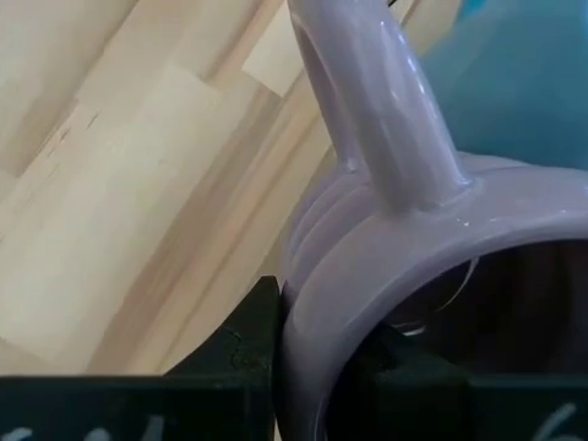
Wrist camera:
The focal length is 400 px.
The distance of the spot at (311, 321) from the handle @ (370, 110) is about 3.9 cm.
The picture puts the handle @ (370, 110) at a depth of 7.0 cm.
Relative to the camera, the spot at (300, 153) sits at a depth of 33.7 cm.
